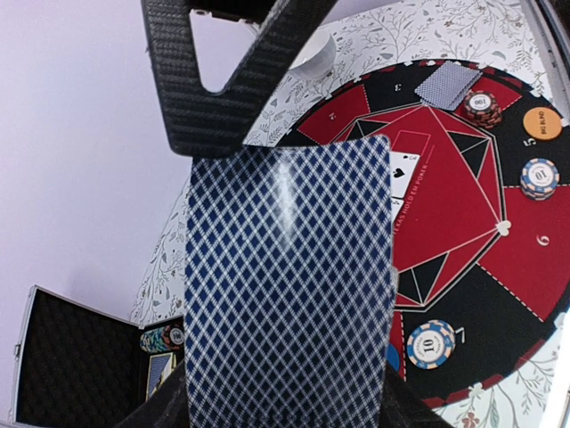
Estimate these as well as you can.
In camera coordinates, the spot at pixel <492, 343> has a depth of 203 mm.
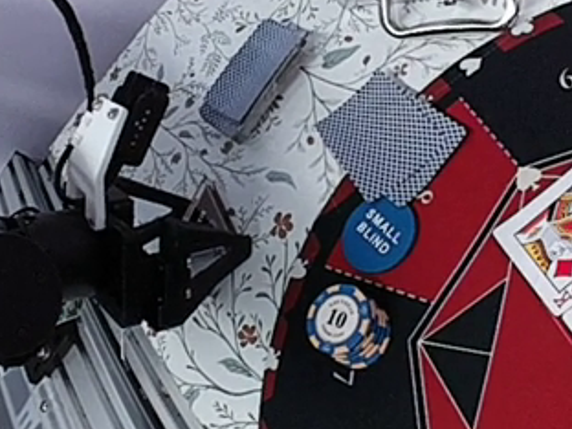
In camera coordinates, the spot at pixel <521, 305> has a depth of 301 mm.
